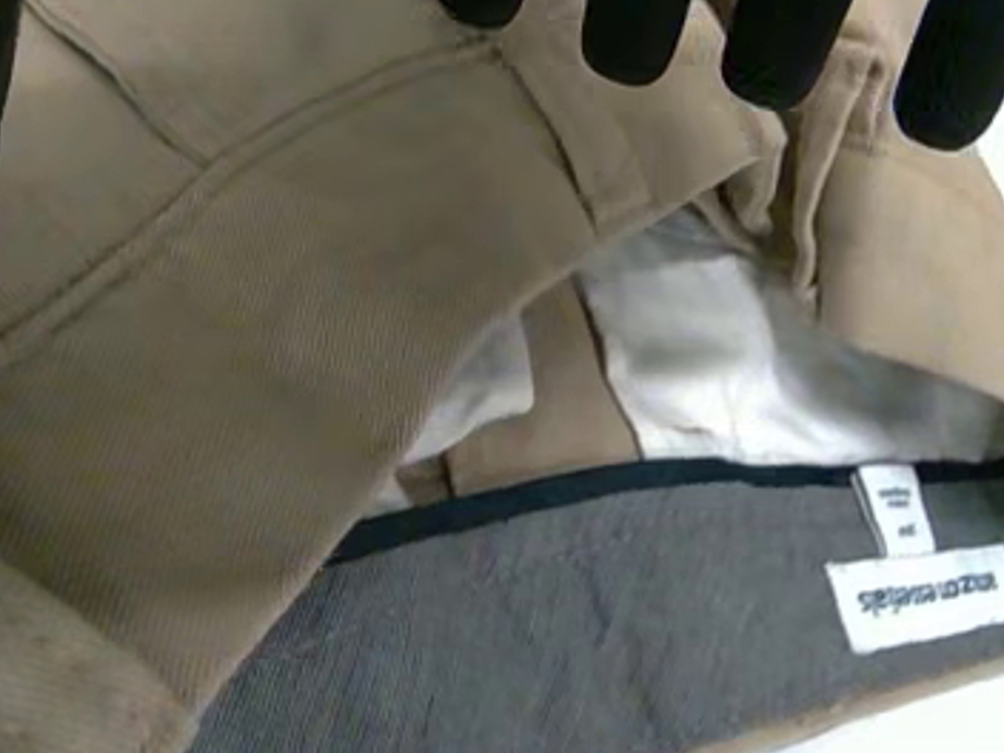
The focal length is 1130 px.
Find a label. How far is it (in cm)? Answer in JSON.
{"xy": [922, 597], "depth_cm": 21.6}
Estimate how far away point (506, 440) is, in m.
0.176
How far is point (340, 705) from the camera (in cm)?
13.8
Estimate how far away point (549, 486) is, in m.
0.177
